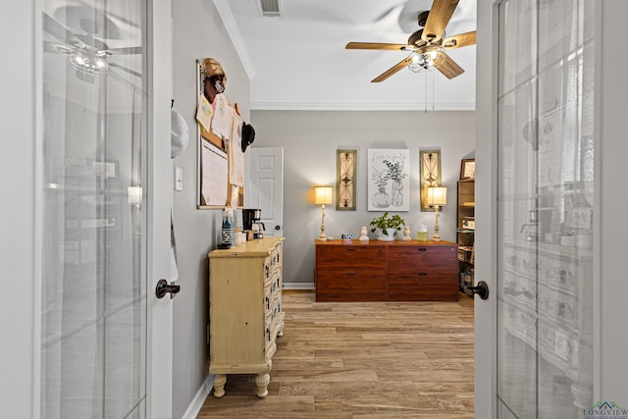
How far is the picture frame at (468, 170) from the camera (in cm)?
480.1
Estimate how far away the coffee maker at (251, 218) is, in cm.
318.9
